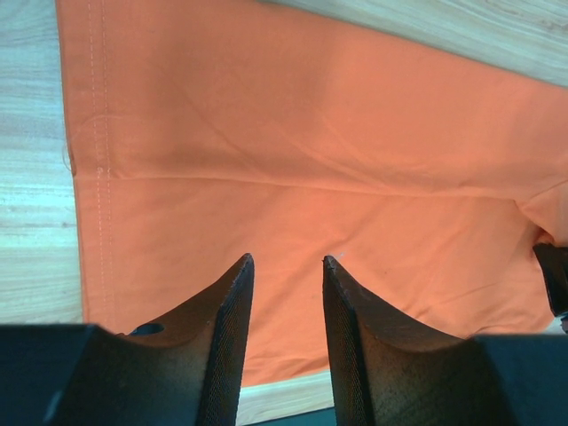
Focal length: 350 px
Measured along the approach axis, the fingertips are short of the orange cloth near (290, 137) by twelve centimetres.
